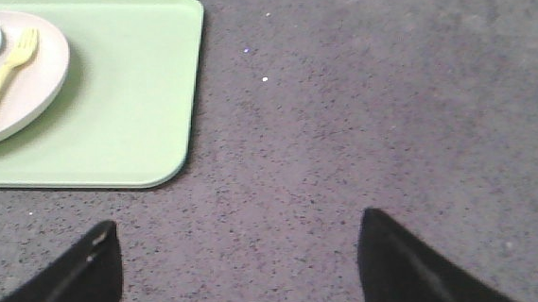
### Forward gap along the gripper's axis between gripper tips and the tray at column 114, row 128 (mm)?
285 mm

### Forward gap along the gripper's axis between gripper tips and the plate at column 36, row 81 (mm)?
341 mm

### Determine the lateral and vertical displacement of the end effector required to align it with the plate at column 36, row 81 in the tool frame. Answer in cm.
Left: 19.8 cm and down: 5.2 cm

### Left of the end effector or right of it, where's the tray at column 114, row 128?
Left

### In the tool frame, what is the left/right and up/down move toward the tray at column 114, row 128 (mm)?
Left: 111 mm and down: 79 mm

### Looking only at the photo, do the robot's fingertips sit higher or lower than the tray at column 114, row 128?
Lower

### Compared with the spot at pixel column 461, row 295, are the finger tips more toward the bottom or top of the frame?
Top

